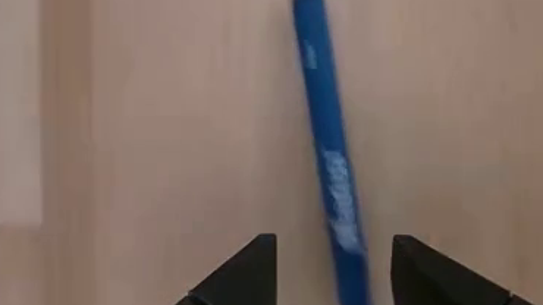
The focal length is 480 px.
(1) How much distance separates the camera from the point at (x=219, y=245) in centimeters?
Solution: about 11.6 centimeters
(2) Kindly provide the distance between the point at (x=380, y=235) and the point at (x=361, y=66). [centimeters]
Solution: about 4.0 centimeters
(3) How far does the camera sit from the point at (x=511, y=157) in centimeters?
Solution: about 10.8 centimeters
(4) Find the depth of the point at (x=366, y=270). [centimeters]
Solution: about 11.0 centimeters
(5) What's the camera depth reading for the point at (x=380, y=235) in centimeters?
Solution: about 11.2 centimeters
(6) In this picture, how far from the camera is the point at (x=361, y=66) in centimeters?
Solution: about 11.2 centimeters
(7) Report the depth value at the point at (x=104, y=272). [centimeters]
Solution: about 11.9 centimeters
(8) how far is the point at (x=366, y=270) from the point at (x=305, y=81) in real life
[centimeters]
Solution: about 4.7 centimeters
